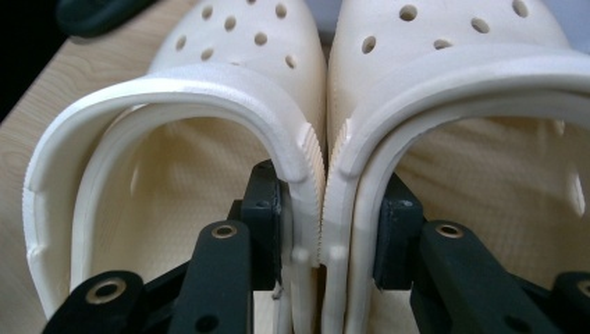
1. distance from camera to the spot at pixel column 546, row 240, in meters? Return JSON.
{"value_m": 0.142}
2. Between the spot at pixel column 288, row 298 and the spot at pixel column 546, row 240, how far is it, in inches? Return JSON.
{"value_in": 5.1}
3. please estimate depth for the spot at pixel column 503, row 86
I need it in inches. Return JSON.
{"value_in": 2.5}
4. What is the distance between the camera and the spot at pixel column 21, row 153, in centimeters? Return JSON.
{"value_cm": 30.7}
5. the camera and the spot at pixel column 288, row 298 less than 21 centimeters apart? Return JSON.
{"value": true}
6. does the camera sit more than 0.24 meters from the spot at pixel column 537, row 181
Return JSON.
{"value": false}
